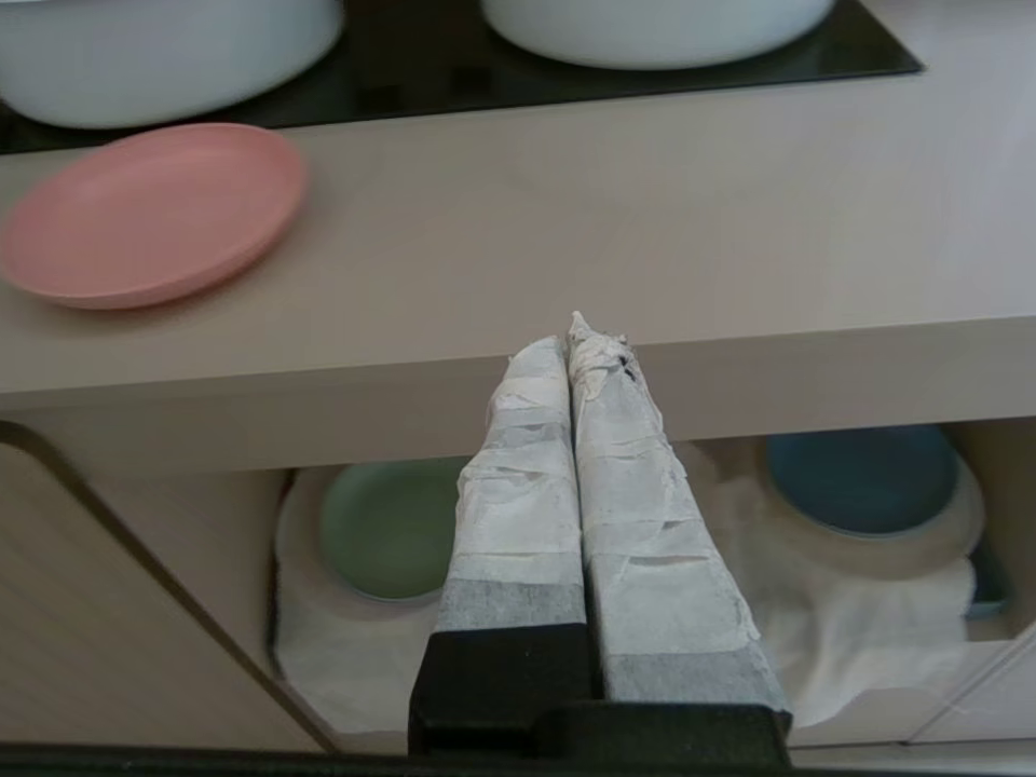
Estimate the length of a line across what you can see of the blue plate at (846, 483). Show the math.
Real size: about 18.5 cm
Opposite edges: (776, 488), (959, 476)
Apparent size = sqrt((959 - 776)^2 + (488 - 476)^2) = 183 px
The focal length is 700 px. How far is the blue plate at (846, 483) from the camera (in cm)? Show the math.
Distance from the camera = focal length * real size / apparent size = 700 * 18.5 / 183 = 70.8 cm
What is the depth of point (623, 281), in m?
0.385
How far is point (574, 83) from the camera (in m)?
0.542
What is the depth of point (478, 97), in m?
0.538
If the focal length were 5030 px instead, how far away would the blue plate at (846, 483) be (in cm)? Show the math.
Distance from the camera = focal length * real size / apparent size = 5030 * 18.5 / 183 = 508.5 cm
